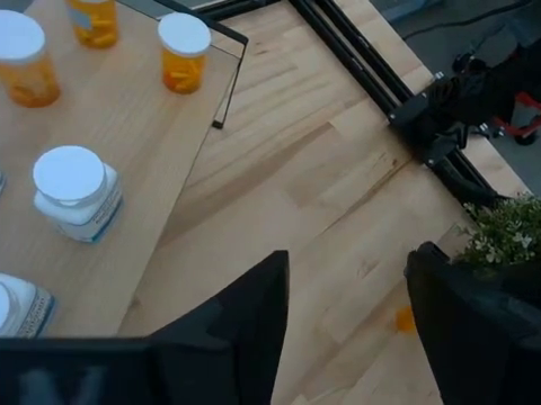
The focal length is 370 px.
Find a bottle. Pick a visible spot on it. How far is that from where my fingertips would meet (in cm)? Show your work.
Where the fingertips would meet: pixel (352, 269), depth ≈ 11.0 cm
Bottle: pixel (77, 198), depth ≈ 22.9 cm
Ahead = object depth - fingertip depth = 22.9 - 11.0 = 11.9 cm
Right of the fingertips ≈ -16.3 cm
Down from the fingertips ≈ -2.4 cm
Distance = √(ahead² + right² + down²) = √(11.9² + (-16.3)² + (-2.4)²) = 20.3 cm
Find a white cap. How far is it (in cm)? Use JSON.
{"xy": [185, 34], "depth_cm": 32.4}
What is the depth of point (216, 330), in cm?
6.1
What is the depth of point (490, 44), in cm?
238.3
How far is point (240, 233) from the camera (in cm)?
50.0
